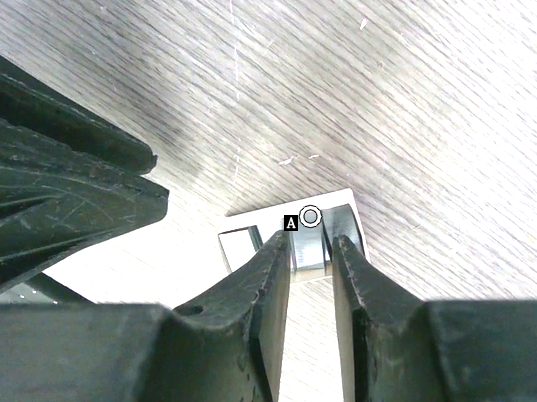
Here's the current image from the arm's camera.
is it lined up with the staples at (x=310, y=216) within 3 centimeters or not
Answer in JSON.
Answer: {"value": true}
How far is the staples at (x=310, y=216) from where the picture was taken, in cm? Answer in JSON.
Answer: {"value_cm": 14.4}
